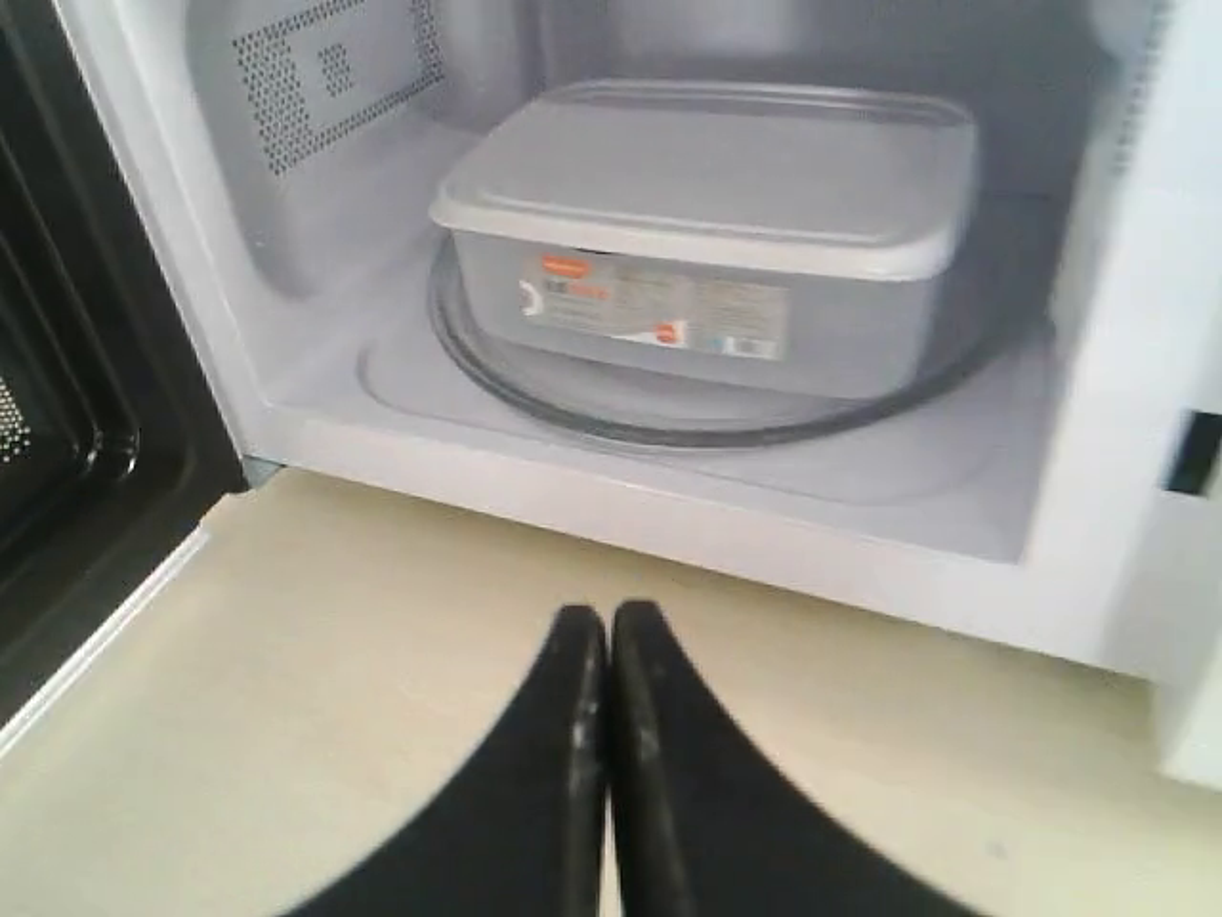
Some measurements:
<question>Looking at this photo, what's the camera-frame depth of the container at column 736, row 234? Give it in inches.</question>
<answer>11.7</answer>
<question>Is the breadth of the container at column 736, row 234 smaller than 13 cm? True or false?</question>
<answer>false</answer>
